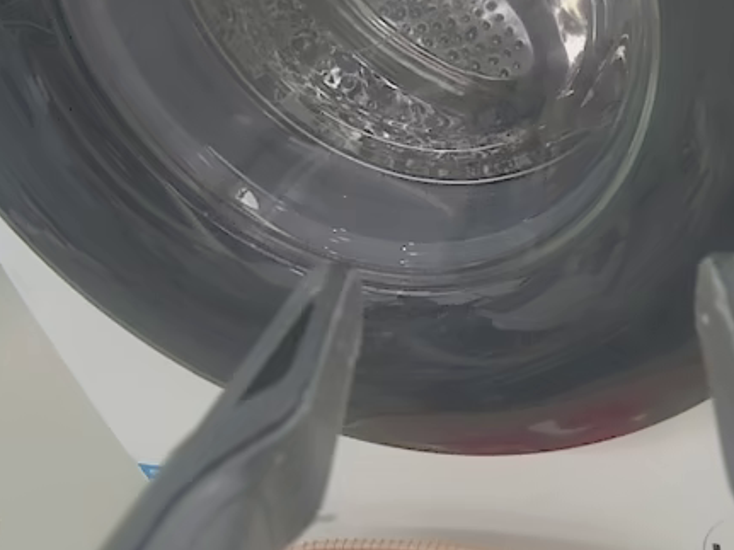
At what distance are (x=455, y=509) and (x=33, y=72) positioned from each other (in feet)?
1.223

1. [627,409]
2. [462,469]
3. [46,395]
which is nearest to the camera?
[627,409]

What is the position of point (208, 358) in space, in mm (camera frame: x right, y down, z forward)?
(-85, 45, 488)

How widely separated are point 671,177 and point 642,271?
0.052 m

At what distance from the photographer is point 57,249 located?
0.461 meters

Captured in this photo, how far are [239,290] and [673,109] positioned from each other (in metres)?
0.261

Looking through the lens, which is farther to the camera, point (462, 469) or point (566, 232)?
point (462, 469)

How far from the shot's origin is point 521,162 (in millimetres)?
443

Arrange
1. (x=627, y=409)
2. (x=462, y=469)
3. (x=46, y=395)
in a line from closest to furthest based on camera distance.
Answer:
(x=627, y=409)
(x=462, y=469)
(x=46, y=395)

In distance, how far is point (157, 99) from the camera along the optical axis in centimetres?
46.2

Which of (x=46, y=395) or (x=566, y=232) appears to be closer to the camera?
(x=566, y=232)

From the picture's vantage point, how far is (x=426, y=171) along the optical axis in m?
0.485

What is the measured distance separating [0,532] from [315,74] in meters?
0.592

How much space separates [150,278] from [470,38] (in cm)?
21.0

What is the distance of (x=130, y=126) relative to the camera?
45.7 cm

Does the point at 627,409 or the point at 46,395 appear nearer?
the point at 627,409

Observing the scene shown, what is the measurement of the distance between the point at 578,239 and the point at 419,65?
5.37 inches

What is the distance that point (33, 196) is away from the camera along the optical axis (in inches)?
17.64

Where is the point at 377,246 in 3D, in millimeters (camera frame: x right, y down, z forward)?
(6, -17, 486)

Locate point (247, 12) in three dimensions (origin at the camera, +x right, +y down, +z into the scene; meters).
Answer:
(-0.062, -0.139, 0.450)

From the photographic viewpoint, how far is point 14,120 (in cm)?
43.1

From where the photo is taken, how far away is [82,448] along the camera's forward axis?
34.84 inches

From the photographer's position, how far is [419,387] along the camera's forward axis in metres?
0.472
